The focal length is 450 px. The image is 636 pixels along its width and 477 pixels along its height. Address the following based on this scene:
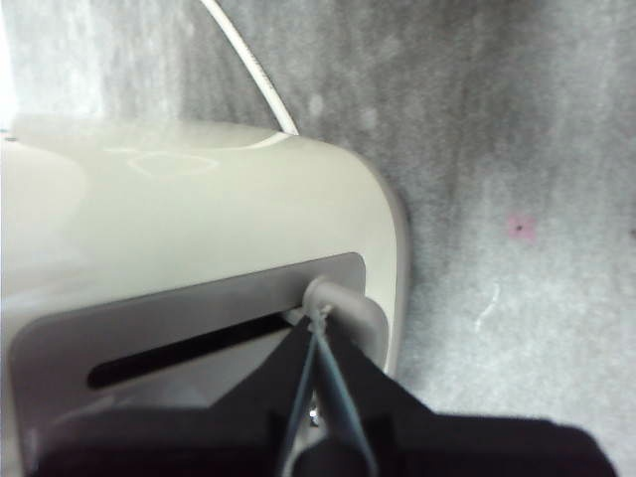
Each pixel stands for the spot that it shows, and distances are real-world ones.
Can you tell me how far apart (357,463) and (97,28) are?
19.25 inches

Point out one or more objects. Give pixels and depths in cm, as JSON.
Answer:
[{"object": "grey button", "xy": [347, 299], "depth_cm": 13.3}]

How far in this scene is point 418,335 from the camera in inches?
7.90

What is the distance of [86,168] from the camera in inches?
4.58

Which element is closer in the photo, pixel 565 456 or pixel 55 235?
pixel 565 456

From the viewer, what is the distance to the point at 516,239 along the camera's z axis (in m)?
0.16

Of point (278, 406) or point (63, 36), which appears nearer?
point (278, 406)

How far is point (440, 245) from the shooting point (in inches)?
7.31

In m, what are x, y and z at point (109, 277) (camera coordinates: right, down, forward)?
(-0.049, 0.009, 0.102)

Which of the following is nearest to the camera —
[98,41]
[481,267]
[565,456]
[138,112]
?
[565,456]

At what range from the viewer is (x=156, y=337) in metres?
0.11

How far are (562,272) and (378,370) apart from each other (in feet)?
0.30

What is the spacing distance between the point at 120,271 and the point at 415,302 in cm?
13.1

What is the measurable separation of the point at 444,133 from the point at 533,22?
4.7 cm

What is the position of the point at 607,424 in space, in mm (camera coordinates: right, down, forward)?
(94, 63, 149)

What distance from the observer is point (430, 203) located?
186 mm

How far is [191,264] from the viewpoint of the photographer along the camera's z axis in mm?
115

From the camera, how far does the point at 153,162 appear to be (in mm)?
129
